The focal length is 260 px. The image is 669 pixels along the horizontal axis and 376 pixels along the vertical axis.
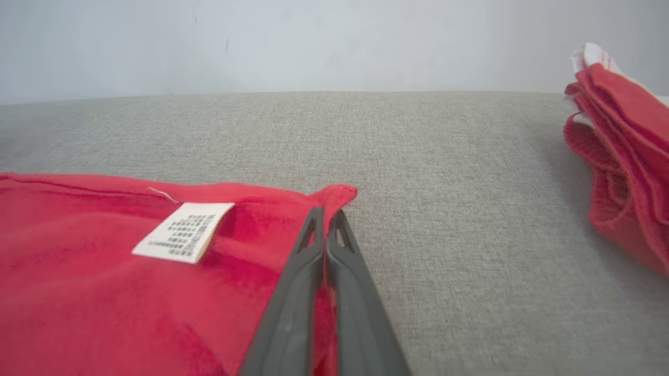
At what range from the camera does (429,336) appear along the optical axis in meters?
0.100

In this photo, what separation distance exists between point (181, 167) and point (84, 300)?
9.0 cm

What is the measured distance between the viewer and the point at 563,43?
330mm

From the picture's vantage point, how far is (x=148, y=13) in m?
0.330

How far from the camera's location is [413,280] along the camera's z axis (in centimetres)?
11.4

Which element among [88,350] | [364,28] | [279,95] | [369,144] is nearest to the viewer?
[88,350]

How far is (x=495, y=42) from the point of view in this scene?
1.106 feet

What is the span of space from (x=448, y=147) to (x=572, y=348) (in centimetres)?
12.9

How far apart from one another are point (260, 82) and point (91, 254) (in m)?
0.346

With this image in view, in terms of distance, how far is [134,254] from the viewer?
0.384 feet

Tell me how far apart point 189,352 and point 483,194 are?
0.534 feet

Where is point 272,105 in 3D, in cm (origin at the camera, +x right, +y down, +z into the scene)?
(-5.7, -9.4, 23.4)

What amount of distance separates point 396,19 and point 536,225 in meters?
0.320

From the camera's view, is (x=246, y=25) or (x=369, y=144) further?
(x=246, y=25)

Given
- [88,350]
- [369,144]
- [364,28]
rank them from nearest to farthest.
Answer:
[88,350]
[369,144]
[364,28]

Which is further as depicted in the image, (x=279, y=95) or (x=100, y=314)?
(x=279, y=95)

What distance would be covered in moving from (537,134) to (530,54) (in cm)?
24.9

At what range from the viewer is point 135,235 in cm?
12.6

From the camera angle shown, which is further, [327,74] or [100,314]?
[327,74]

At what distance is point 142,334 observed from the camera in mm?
97

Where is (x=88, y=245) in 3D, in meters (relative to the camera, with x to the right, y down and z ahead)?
(-0.122, 0.019, 0.123)

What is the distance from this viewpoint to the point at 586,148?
151 mm

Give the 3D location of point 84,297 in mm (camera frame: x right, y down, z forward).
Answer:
(-107, 38, 105)
